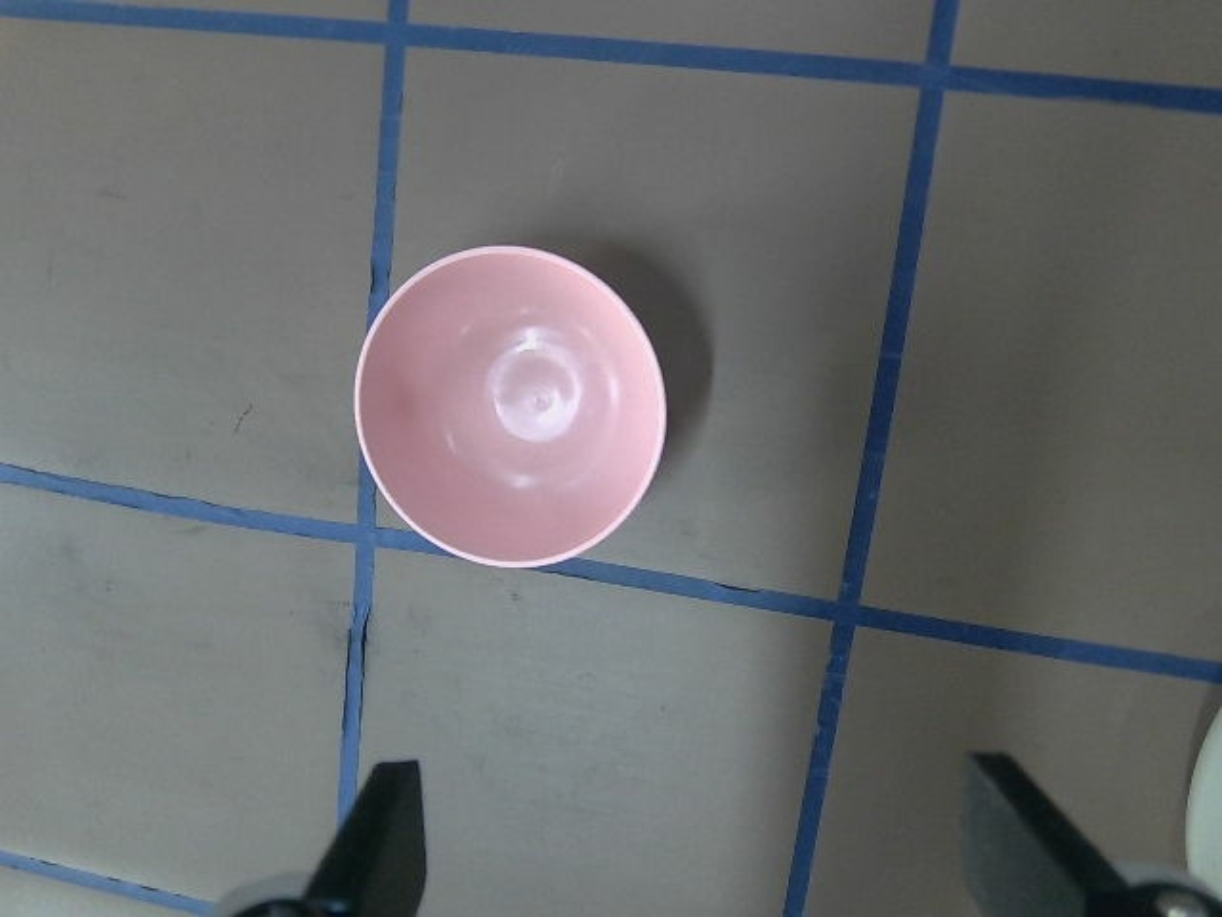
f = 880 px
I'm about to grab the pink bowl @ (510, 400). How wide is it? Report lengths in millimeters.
I'd estimate 134 mm.

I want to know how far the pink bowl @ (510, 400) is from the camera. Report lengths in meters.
It's about 0.419 m away.

